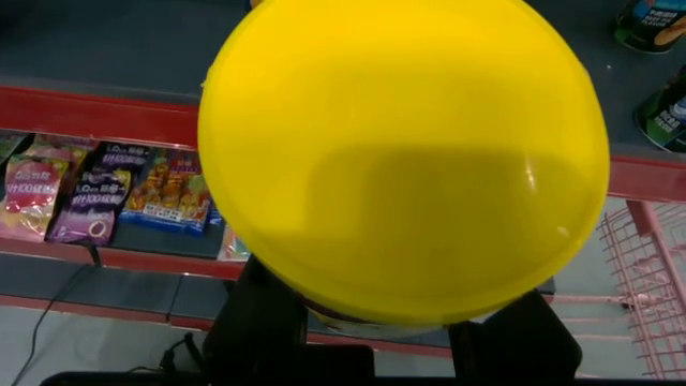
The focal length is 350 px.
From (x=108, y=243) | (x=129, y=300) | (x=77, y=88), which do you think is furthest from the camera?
(x=129, y=300)

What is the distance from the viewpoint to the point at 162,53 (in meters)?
0.338

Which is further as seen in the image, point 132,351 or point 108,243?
point 132,351

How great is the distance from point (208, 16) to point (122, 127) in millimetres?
150

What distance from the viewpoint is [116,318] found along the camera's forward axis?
1.043 m

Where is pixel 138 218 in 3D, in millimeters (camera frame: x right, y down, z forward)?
(-382, 46, 677)

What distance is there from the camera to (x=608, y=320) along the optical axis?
112.4cm

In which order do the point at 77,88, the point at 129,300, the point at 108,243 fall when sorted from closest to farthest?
the point at 77,88
the point at 108,243
the point at 129,300

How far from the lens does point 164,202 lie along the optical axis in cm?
68.7

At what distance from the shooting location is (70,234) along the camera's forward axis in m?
0.673

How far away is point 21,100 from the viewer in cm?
30.5

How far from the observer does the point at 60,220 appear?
2.248 feet

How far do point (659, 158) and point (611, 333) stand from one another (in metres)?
1.087

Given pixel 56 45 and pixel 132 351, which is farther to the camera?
pixel 132 351

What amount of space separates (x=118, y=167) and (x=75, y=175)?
8.0 cm

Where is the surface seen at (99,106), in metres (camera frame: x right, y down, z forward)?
(-0.204, -0.074, 0.303)

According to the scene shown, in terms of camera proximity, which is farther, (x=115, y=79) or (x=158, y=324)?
(x=158, y=324)

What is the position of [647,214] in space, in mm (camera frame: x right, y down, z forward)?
(453, 31, 530)

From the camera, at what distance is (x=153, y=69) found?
1.067 ft

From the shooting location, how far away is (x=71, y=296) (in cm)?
100.5

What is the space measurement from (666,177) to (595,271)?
3.661 feet

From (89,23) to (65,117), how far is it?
4.56 inches

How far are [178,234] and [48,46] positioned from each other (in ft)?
1.340
